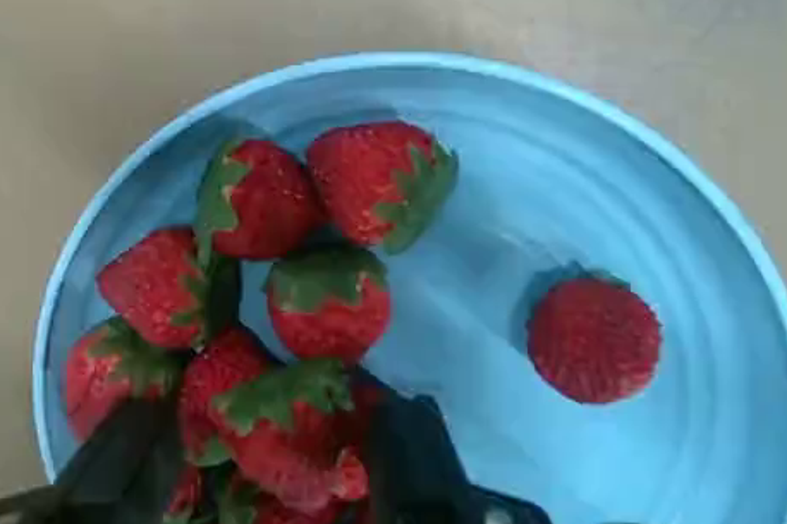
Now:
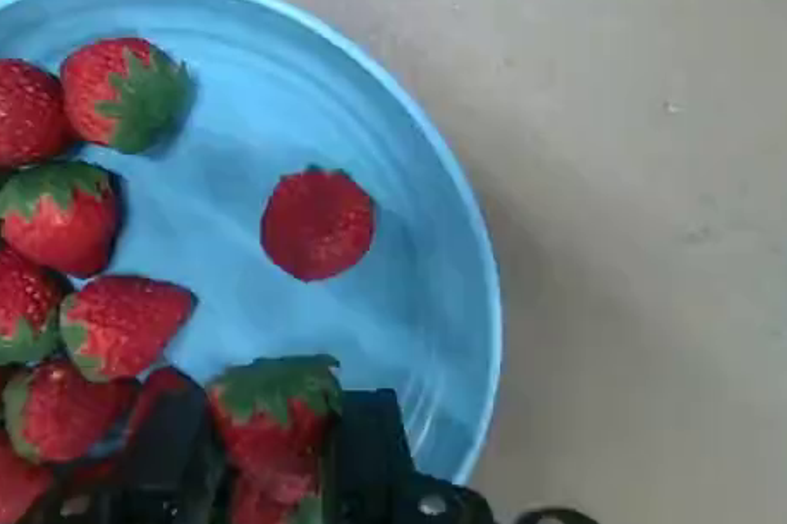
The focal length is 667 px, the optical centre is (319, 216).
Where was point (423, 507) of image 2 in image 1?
on the gripper
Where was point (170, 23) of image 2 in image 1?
[442, 107]
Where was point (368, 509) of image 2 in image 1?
on the gripper
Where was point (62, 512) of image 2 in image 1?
on the gripper
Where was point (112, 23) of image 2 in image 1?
[376, 103]
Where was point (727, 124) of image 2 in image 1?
out of view
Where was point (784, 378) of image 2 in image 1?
out of view
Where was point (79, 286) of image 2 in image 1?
hidden
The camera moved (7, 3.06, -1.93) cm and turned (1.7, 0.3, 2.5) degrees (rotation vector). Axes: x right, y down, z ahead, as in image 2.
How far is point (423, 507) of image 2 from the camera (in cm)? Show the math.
Match in image 1: it moves with the camera, so can't triangulate
Depth ≈ 10.0 cm
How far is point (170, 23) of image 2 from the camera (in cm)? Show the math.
Match in image 1: (442, 107)
Lens distortion: small
With the camera's turn undone = (442, 107) rotated by (-1.7, -0.3, -2.5) degrees = (433, 122)
Shift in x = 433 - 170 = 263 px
Pixels from centre = 433 - 319 = 114 px
Depth = (focal length * move right - pixels from centre * move ahead) / shift = (667 * 7 - 114 * (-1.93)) / 263 = (4669 - (-220.02)) / 263 = 4889.02 / 263 = 18.6 cm
